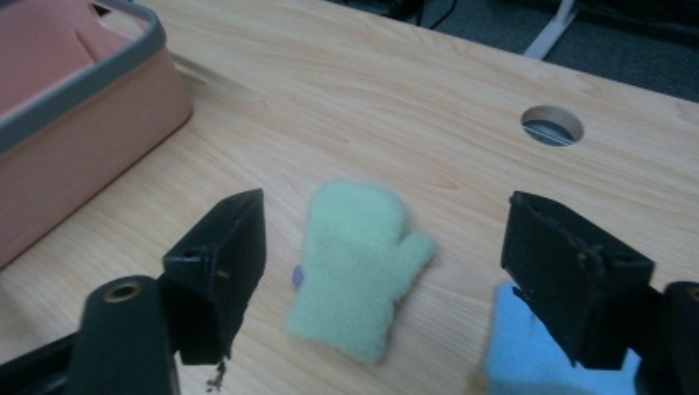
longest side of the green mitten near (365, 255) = 102 mm
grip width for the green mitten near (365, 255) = 70 mm
